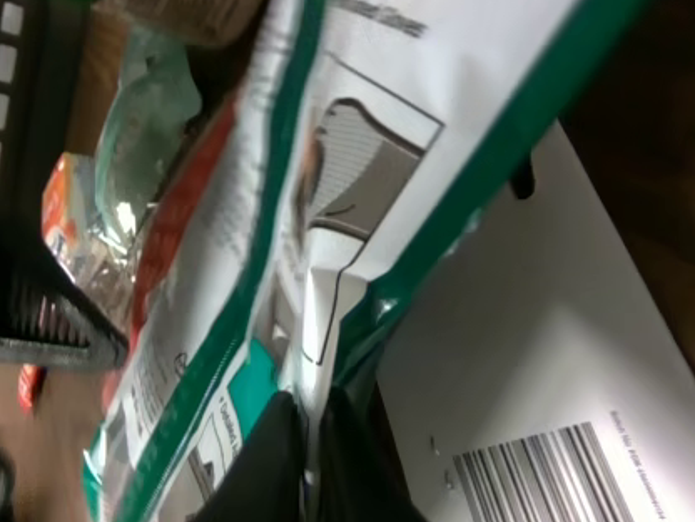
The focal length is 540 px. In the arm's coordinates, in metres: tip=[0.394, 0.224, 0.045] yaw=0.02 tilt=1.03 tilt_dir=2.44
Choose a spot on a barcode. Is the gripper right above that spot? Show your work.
Barcode: pixel (540, 487)
Going straight down, the gripper lands at: (480, 410)
Error right in the image ~ 0.014 m
Error up in the image ~ -0.014 m
Image right, in the arm's axes = (cos(yaw), sin(yaw)) = (cos(0.02), sin(0.02)) = (1.000, 0.020)
Image up, in the arm's axes = (-sin(yaw), cos(yaw)) = (-0.020, 1.000)
Move = error right * image right + error up * image up = 0.014 * (1.000, 0.020) + (-0.014) * (-0.020, 1.000) = (0.014, -0.014) m
Target = tip + move = (0.394, 0.224) + (0.014, -0.014) = (0.408, 0.210) m
Length of the move = sqrt(0.014**2 + (-0.014)**2) = 0.01980 m
Lined up (within 0.02 m)? 0.01980 < 0.02, so yes
